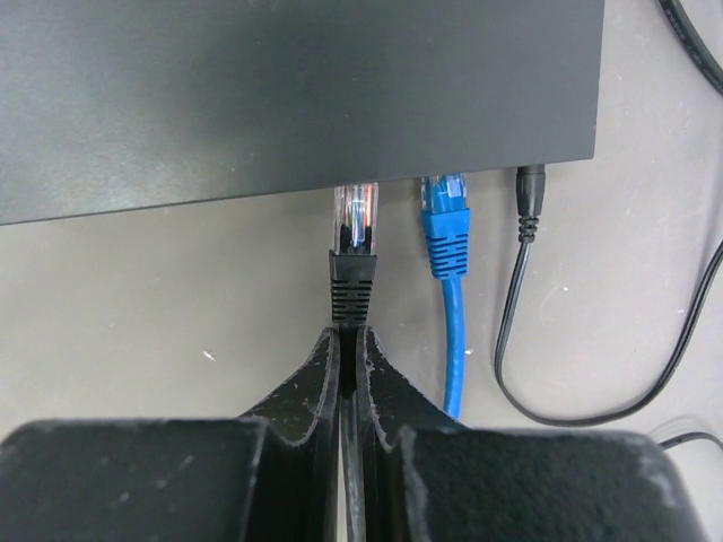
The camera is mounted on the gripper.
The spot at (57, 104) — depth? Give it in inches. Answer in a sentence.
That's 3.8 inches.

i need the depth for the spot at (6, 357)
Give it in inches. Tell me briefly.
Estimated at 5.1 inches.

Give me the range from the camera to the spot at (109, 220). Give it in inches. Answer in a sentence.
I'd estimate 4.9 inches.

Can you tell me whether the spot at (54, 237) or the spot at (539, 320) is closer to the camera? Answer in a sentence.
The closer one is the spot at (54, 237).

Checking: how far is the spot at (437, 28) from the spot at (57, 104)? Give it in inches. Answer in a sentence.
They're about 3.6 inches apart.

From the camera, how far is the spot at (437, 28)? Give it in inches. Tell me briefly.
4.3 inches from the camera.

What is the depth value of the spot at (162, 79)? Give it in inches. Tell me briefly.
Somewhere near 3.9 inches.

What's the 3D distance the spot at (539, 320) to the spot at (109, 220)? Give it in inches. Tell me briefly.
approx 6.0 inches

